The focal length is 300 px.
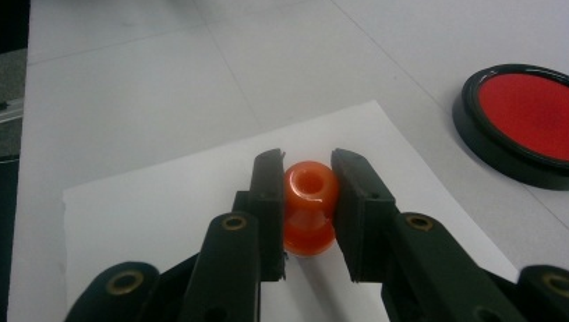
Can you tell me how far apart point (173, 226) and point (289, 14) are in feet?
0.53

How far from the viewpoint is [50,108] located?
0.15 metres

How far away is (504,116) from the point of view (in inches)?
5.48

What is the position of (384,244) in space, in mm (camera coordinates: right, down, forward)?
(23, 20, 71)

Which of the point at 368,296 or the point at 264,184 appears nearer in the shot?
the point at 264,184

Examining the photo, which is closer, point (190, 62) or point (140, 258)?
point (140, 258)

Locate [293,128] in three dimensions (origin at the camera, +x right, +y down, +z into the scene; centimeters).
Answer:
(0.4, -1.6, 14.8)

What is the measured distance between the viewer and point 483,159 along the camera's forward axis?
139 mm

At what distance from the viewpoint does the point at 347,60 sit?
180 mm

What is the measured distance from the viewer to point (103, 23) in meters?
0.20

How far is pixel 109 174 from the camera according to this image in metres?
0.13

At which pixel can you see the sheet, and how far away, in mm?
(159,201), 124 mm

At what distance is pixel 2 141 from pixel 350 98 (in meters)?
1.24

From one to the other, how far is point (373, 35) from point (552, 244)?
0.474 feet

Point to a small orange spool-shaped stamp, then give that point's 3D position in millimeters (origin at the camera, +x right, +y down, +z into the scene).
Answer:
(310, 187), at (7, 7, 81)

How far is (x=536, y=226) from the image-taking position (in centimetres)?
12.3

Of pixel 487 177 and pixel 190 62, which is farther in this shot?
pixel 190 62

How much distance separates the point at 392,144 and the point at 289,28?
0.349ft

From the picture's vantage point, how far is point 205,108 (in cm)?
15.6
